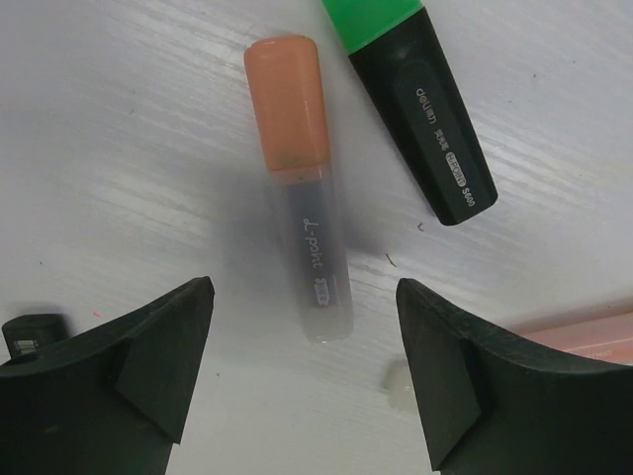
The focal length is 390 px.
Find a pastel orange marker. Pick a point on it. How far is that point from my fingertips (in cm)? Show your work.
Where the fingertips would meet: at (304, 285), depth ≈ 14.9 cm
Pastel orange marker: at (282, 64), depth ≈ 11.9 cm
Ahead = object depth − fingertip depth = 11.9 − 14.9 = -3.0 cm
Right of the fingertips ≈ -0.6 cm
Down from the fingertips ≈ -7.1 cm
Total distance = √(ahead² + right² + down²) = √((-3.0)² + (-0.6)² + (-7.1)²) = 7.7 cm
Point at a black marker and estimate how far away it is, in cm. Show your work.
Pixel: (388, 35)
Edges: (382, 116), (454, 82)
Size in the image = √((454 − 382)² + (116 − 82)²) = 80 px
Actual size ≈ 2.5 cm
Depth = focal length × actual size ÷ size in the image = 390 × 2.5 ÷ 80 = 12.2 cm
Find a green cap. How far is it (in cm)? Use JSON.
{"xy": [361, 20], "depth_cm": 11.7}
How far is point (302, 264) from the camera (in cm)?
14.9
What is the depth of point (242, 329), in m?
0.18
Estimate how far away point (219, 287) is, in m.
0.17
